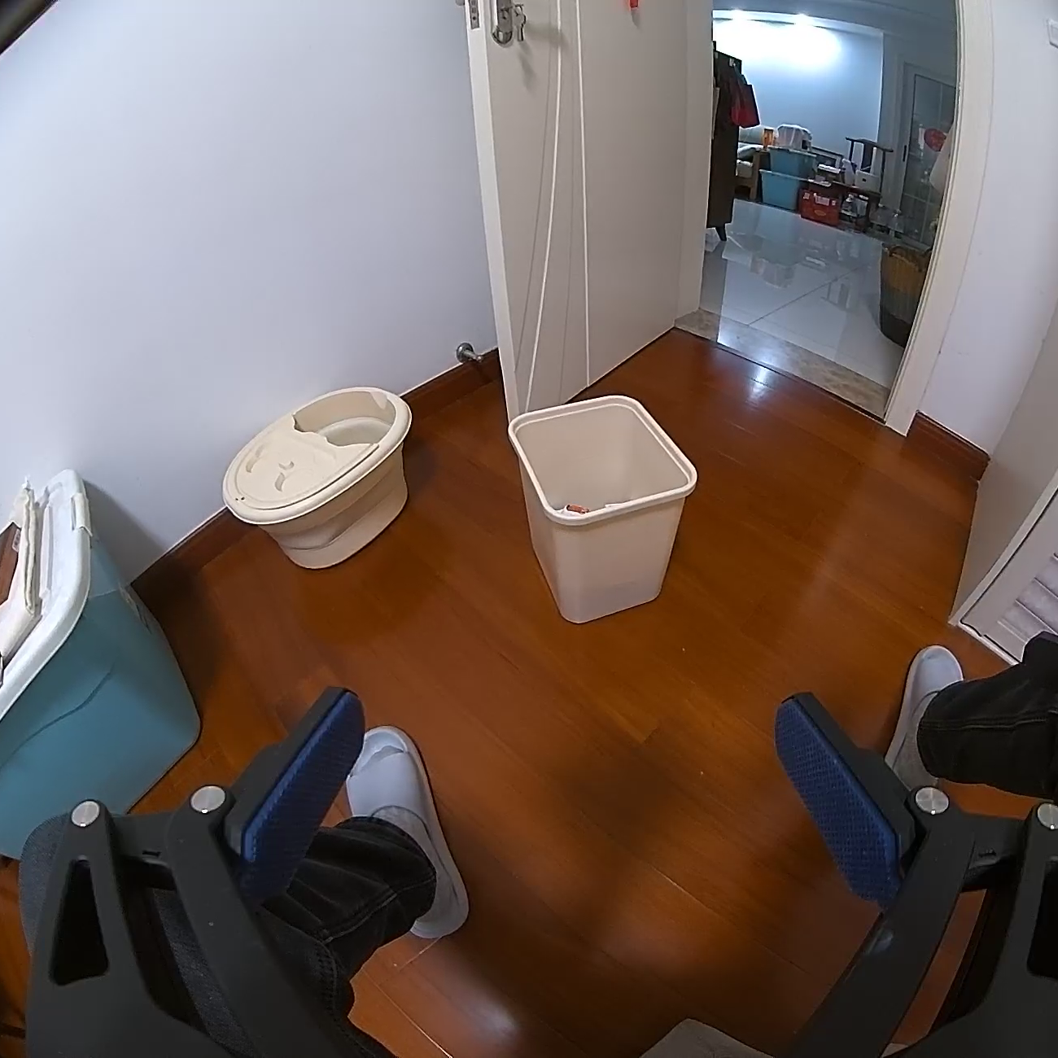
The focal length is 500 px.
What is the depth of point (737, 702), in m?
0.69
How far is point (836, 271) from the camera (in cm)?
214.0
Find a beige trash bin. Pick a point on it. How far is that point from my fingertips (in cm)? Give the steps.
Where the fingertips would meet: at (561, 684), depth ≈ 13.1 cm
Beige trash bin: at (606, 521), depth ≈ 60.0 cm
Ahead = object depth - fingertip depth = 60.0 - 13.1 = 46.9 cm
Right of the fingertips ≈ 5.3 cm
Down from the fingertips ≈ -7.3 cm
Distance = sqrt(ahead^2 + right^2 + down^2) = sqrt(46.9^2 + 5.3^2 + (-7.3)^2) = 47.8 cm
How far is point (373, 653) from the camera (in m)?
0.75
